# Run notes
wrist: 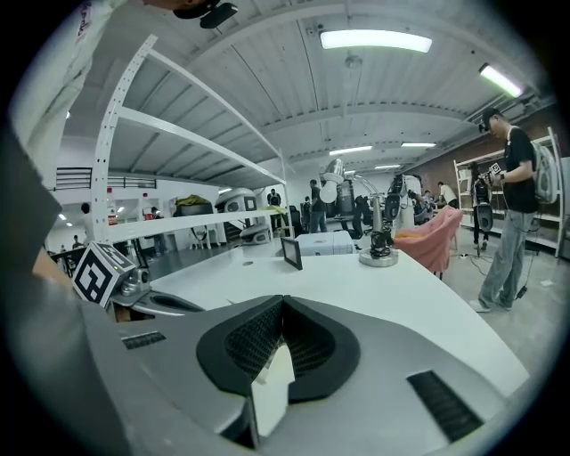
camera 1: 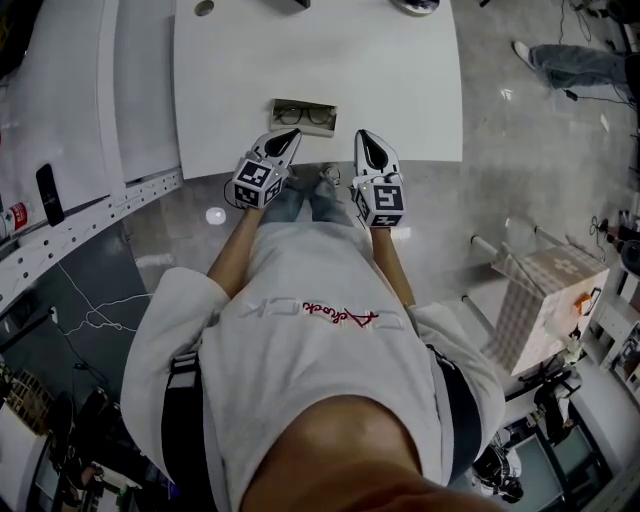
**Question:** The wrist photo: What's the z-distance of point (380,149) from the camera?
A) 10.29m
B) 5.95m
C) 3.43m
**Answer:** C

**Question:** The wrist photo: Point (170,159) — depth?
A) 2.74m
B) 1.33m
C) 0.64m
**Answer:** C

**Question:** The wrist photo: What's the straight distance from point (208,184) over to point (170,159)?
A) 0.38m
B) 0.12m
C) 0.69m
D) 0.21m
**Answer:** C

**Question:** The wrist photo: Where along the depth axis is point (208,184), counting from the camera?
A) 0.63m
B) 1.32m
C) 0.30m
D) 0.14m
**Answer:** B

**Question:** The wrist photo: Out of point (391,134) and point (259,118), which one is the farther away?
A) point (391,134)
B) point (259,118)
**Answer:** A

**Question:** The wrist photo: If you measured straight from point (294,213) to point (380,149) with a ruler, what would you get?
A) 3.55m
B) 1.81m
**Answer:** A

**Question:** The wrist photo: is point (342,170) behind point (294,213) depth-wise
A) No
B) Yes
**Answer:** A

